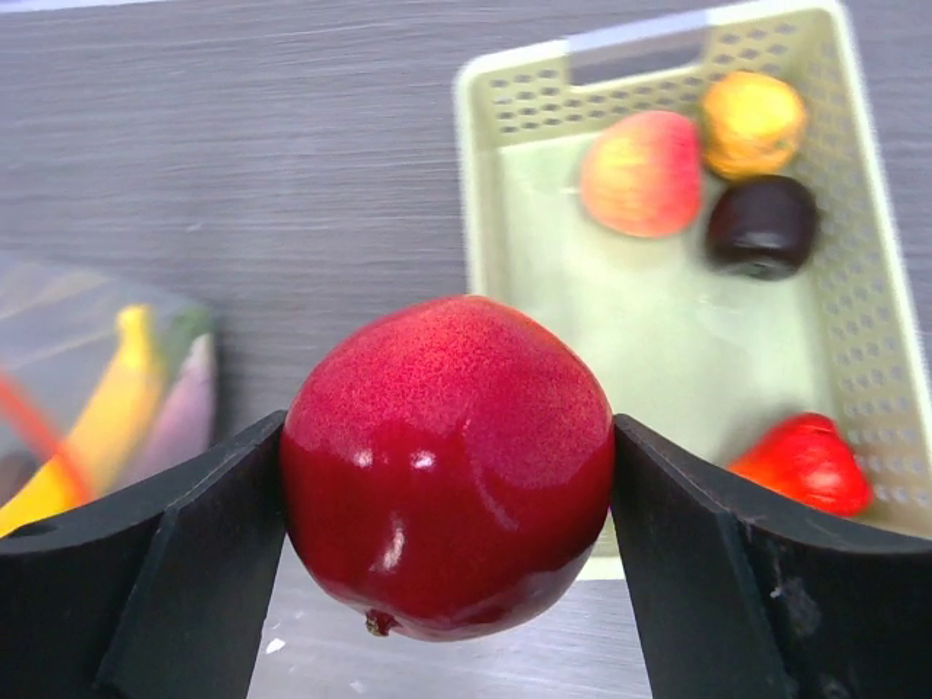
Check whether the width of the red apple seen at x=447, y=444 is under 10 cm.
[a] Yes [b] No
a
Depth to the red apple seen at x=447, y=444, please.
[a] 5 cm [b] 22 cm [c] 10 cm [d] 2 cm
c
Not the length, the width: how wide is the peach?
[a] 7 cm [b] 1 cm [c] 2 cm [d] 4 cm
a
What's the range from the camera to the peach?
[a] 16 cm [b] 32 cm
b
